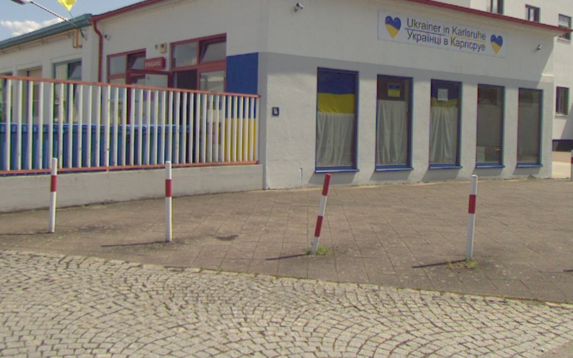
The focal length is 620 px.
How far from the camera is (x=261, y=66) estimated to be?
1327 cm

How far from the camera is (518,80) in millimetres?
18974

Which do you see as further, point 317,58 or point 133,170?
point 317,58

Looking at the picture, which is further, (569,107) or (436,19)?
(569,107)

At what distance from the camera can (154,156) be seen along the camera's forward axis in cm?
1128

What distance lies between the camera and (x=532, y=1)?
37446 mm

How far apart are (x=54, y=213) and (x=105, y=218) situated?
0.83 m

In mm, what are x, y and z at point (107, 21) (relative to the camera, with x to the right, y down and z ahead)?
(-5485, -4657, 18597)

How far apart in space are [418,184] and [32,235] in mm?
9966

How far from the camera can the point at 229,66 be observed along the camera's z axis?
14.1 meters

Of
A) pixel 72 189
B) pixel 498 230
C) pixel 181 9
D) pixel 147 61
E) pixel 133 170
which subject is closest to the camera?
pixel 498 230

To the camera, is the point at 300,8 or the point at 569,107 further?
the point at 569,107

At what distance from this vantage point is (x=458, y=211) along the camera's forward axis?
10.6 meters

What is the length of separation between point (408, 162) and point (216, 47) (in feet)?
18.6

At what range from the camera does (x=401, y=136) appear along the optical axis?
52.7 ft

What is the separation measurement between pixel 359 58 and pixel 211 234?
8.18 metres

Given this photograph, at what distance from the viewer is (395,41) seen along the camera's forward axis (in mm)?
15606

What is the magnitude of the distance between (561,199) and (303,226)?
6.91 meters

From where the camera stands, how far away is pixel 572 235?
8732 mm

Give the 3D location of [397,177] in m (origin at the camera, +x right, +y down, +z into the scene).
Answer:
(2.79, -0.05, 15.93)

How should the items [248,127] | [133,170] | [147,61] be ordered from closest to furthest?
1. [133,170]
2. [248,127]
3. [147,61]

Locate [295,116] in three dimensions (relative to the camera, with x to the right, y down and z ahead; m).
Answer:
(0.19, -1.34, 13.81)

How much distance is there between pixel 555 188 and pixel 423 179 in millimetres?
3096
